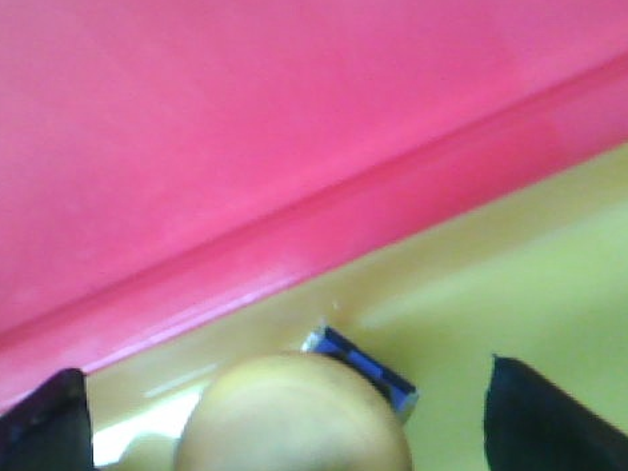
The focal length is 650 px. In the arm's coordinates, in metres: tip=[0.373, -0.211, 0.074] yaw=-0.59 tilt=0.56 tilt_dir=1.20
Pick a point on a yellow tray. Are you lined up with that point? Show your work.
Yellow tray: at (556, 278)
Going straight down, the gripper lands at: (301, 415)
Error right in the picture ≈ 0.059 m
Error up in the picture ≈ 0.030 m
Picture right, in the arm's axes = (cos(yaw), sin(yaw)) = (cos(-0.59), sin(-0.59)) = (0.831, -0.556)
Picture up, in the arm's axes = (-sin(yaw), cos(yaw)) = (0.556, 0.831)
Move = error right × picture right + error up × picture up = 0.059 × (0.831, -0.556) + 0.030 × (0.556, 0.831) = (0.066, -0.008) m
Goal = tip + move = (0.373, -0.211) + (0.066, -0.008) = (0.439, -0.219) m
Distance to move = √(0.066² + (-0.008)²) = 0.066 m
Lined up (within 0.02 m)? 0.066 ≥ 0.02, so no
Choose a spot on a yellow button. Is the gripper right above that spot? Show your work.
Yellow button: at (294, 458)
Going straight down, the gripper lands at: (301, 415)
Error right in the picture ≈ 0.001 m
Error up in the picture ≈ -0.004 m
Picture right, in the arm's axes = (cos(yaw), sin(yaw)) = (cos(-0.59), sin(-0.59)) = (0.831, -0.556)
Picture up, in the arm's axes = (-sin(yaw), cos(yaw)) = (0.556, 0.831)
Move = error right × picture right + error up × picture up = 0.001 × (0.831, -0.556) + (-0.004) × (0.556, 0.831) = (-0.001, -0.004) m
Goal = tip + move = (0.373, -0.211) + (-0.001, -0.004) = (0.372, -0.215) m
Distance to move = √((-0.001)² + (-0.004)²) = 0.004 m
Lined up (within 0.02 m)? 0.004 < 0.02, so yes
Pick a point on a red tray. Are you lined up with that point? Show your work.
Red tray: at (196, 103)
Going straight down, the gripper lands at: (301, 415)
Error right in the picture ≈ -0.037 m
Error up in the picture ≈ 0.086 m
Picture right, in the arm's axes = (cos(yaw), sin(yaw)) = (cos(-0.59), sin(-0.59)) = (0.831, -0.556)
Picture up, in the arm's axes = (-sin(yaw), cos(yaw)) = (0.556, 0.831)
Move = error right × picture right + error up × picture up = -0.037 × (0.831, -0.556) + 0.086 × (0.556, 0.831) = (0.017, 0.092) m
Goal = tip + move = (0.373, -0.211) + (0.017, 0.092) = (0.390, -0.119) m
Distance to move = √(0.017² + 0.092²) = 0.094 m
Lined up (within 0.02 m)? 0.094 ≥ 0.02, so no
